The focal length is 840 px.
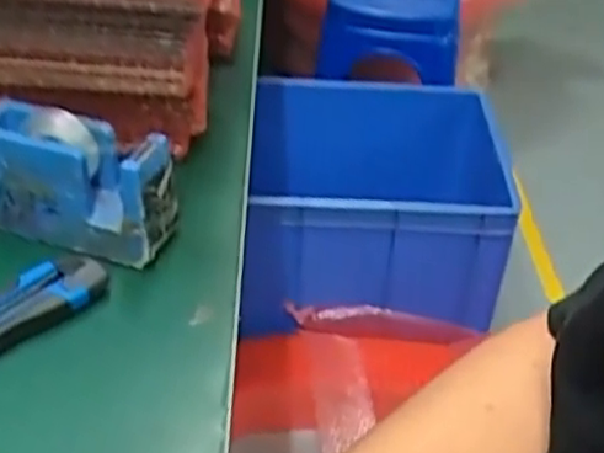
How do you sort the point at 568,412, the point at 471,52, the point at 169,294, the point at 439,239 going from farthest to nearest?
the point at 471,52, the point at 439,239, the point at 169,294, the point at 568,412

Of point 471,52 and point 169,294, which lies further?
point 471,52

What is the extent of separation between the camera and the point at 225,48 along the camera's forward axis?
816 millimetres

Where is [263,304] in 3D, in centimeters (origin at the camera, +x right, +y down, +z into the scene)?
(-6.1, 12.6, 135.8)

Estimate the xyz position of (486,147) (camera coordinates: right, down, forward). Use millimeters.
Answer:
(363, -156, 1639)

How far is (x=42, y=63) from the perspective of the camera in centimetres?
61.4

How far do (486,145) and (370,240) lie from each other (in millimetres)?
461

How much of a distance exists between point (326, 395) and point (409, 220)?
0.306 m

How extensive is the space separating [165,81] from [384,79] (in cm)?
98.9

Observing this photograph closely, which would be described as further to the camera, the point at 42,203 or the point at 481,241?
the point at 481,241

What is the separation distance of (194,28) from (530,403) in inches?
15.63

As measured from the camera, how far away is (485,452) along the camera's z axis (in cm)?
32.3

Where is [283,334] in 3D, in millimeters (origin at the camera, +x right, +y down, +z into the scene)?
(-30, 176, 1376)

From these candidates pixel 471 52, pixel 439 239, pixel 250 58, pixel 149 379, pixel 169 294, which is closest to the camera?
pixel 149 379

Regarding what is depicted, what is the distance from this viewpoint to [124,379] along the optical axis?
492 mm

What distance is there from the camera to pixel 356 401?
51.73 inches

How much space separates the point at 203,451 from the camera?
44.1 centimetres

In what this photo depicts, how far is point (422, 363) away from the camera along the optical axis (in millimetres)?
1357

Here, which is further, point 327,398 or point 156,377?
point 327,398

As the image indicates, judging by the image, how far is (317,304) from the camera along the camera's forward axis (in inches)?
53.62

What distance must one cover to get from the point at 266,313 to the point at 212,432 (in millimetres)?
913

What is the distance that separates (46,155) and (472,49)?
1887mm

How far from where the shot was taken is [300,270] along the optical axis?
1331 mm
